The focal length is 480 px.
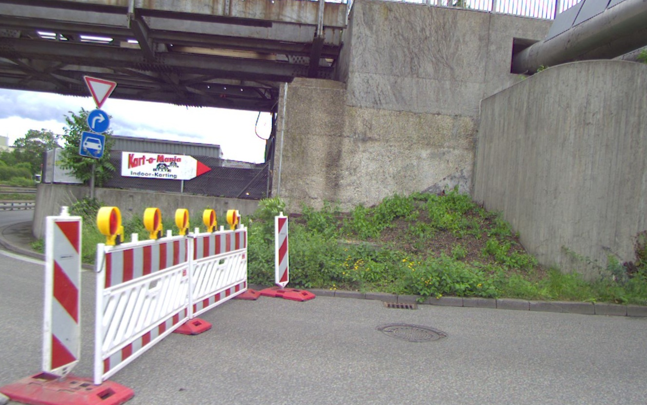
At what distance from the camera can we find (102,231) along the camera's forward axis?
10.7 meters

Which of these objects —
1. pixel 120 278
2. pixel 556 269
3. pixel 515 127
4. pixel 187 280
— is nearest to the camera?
pixel 120 278

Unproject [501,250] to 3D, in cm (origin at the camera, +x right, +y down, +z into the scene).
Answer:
(355, 94, 995)

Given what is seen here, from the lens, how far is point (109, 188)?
40.3ft

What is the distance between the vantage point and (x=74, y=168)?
483 inches

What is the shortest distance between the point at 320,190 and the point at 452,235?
3.80 meters

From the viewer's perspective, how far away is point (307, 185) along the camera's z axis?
12826 mm

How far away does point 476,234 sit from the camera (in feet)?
34.9

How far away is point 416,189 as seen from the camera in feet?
42.9

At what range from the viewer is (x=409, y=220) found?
36.4 ft

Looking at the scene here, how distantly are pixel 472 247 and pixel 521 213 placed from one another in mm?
1400

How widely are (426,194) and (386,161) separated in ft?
4.88

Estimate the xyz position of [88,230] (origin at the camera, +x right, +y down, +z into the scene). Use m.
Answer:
(-5.37, 0.62, 10.53)

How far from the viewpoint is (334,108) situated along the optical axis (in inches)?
506

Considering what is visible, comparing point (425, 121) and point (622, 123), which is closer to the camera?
point (622, 123)

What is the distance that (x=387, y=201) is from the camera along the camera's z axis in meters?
11.6

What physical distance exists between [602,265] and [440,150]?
576 centimetres

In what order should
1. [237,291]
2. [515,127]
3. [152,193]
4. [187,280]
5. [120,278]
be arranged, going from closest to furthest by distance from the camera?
[120,278], [187,280], [237,291], [515,127], [152,193]

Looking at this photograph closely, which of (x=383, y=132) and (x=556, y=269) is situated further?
(x=383, y=132)

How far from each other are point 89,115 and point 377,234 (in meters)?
7.85

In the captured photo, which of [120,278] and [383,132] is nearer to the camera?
[120,278]

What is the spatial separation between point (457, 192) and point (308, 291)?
5598 millimetres

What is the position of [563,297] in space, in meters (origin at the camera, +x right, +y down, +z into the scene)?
(3.77, 1.44, 7.88)
